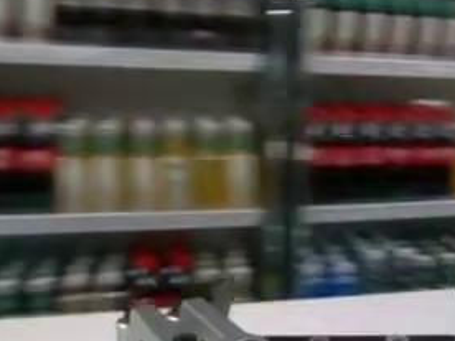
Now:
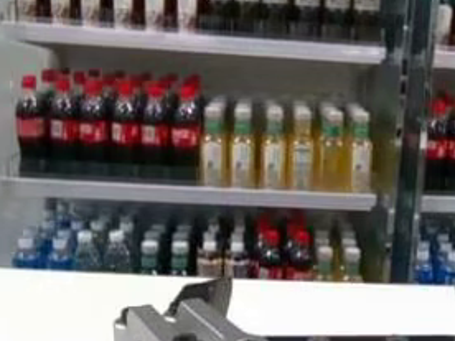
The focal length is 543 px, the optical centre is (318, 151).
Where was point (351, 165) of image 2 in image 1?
[233, 180]
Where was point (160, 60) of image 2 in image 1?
[11, 75]
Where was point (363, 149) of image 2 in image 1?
[245, 161]
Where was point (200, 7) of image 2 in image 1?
[49, 14]
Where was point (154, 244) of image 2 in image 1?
[10, 284]
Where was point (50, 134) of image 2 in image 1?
out of view
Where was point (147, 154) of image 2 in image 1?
out of view
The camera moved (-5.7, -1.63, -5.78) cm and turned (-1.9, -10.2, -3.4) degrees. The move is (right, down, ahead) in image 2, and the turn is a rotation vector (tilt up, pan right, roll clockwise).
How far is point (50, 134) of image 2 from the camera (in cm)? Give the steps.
Match in image 1: out of view, so can't triangulate
Depth ≈ 118.3 cm
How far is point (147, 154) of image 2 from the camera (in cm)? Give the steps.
Match in image 1: out of view, so can't triangulate
Depth ≈ 121.5 cm
